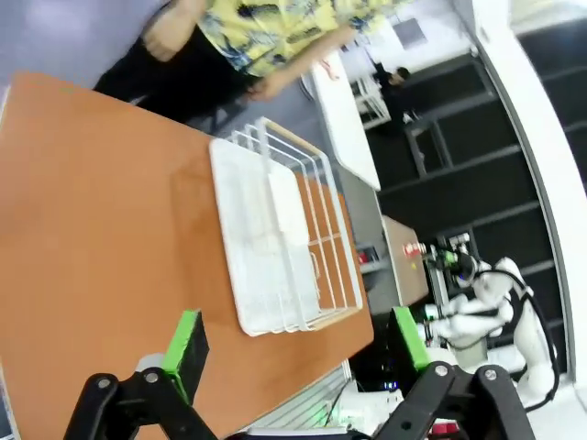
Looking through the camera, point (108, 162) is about 460 mm away.
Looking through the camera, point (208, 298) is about 568 mm away.
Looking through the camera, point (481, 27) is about 3085 mm away.
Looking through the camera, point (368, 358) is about 2254 mm away.
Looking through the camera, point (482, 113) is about 3532 mm away.
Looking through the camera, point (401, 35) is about 3683 mm away.
